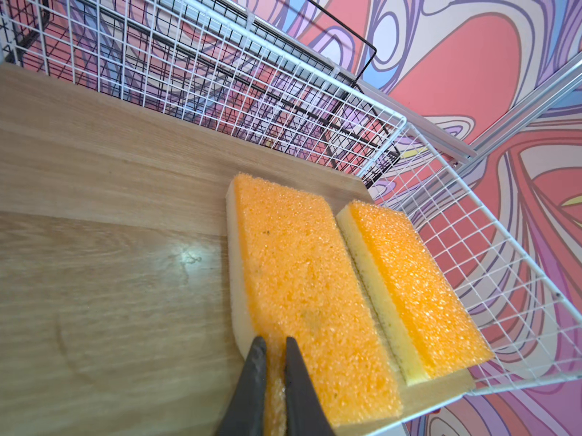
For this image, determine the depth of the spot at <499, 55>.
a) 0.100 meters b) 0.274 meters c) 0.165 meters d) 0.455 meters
d)

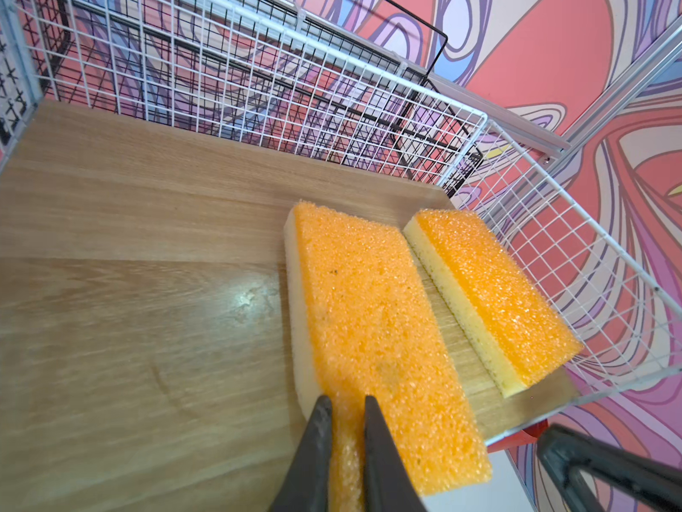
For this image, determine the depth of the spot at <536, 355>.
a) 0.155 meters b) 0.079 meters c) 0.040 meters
a)

